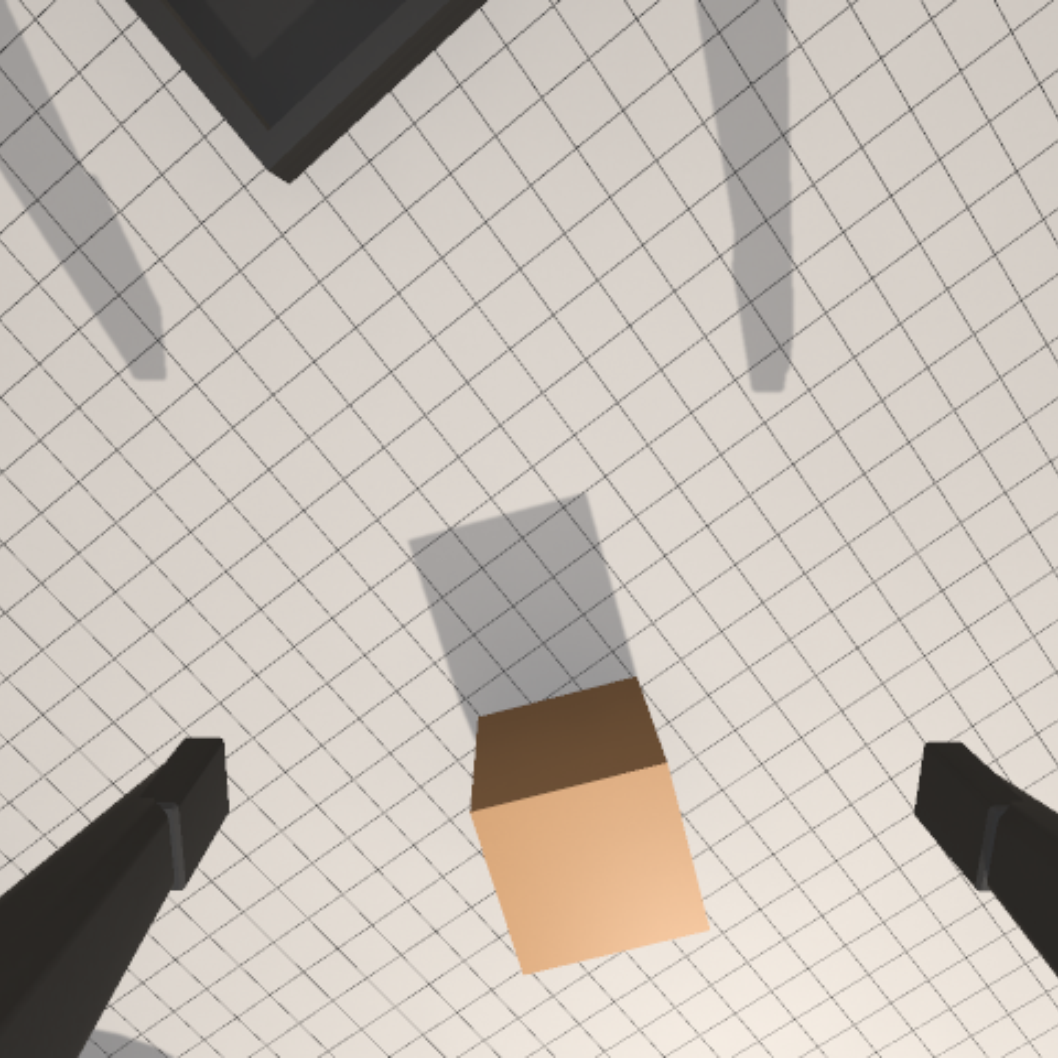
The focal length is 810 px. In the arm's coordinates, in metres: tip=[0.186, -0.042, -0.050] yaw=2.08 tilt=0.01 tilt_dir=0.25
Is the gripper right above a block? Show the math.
Block: pixel (583, 827)
Spot straight below the gripper: (557, 645)
Offset right in the picture ≈ 0.003 m
Offset up in the picture ≈ -0.018 m
Picture right, in the arm's axes = (cos(yaw), sin(yaw)) = (cos(2.08), sin(2.08)) = (-0.487, 0.873)
Picture up, in the arm's axes = (-sin(yaw), cos(yaw)) = (-0.873, -0.487)
Move = offset right · picture right + offset up · picture up = 0.003 · (-0.487, 0.873) + (-0.018) · (-0.873, -0.487) = (0.014, 0.011) m
New position = tip + move = (0.186, -0.042) + (0.014, 0.011) = (0.200, -0.031) m
Distance to move = √(0.014² + 0.011²) = 0.018 m
Lined up (within 0.02 m)? 0.018 < 0.02, so yes
